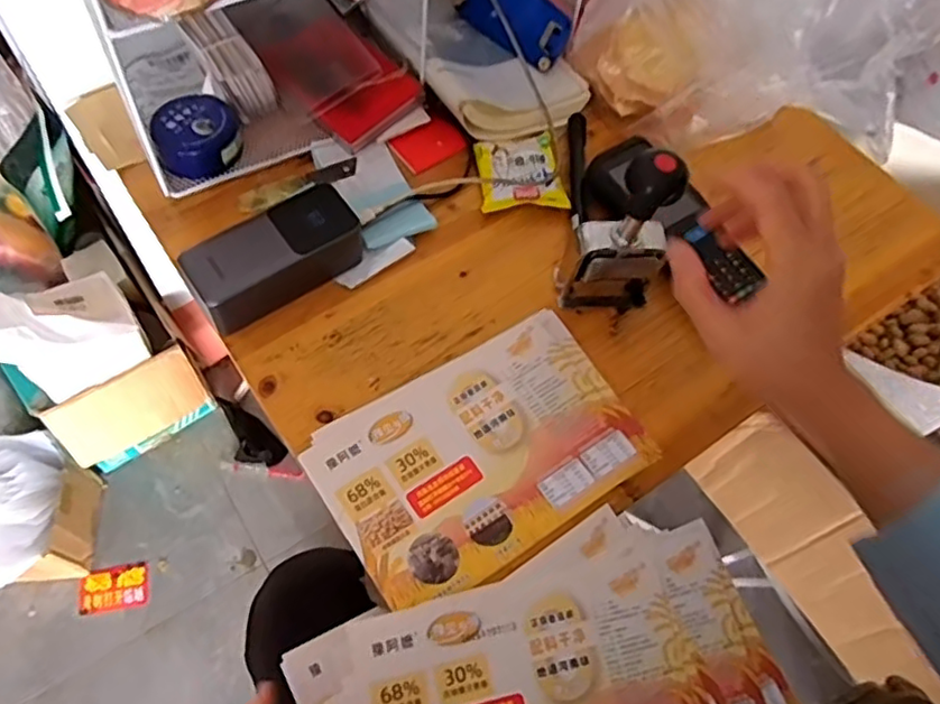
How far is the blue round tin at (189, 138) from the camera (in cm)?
57.1
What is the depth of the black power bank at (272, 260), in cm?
51.8
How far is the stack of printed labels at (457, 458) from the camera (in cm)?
48.3
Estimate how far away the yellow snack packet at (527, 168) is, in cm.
57.6
